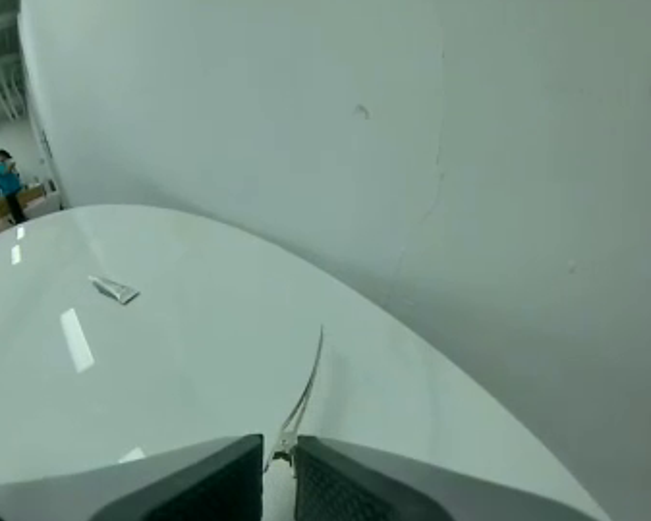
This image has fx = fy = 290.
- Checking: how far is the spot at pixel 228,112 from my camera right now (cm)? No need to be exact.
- Maybe 26 cm.
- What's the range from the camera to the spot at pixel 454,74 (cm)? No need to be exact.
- About 14 cm.
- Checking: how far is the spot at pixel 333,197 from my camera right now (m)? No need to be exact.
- 0.22 m or so.
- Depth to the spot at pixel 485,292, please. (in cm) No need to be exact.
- Roughly 17 cm from the viewpoint.
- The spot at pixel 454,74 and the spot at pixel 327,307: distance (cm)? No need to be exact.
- Roughly 16 cm.
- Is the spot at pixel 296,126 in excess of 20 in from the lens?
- no
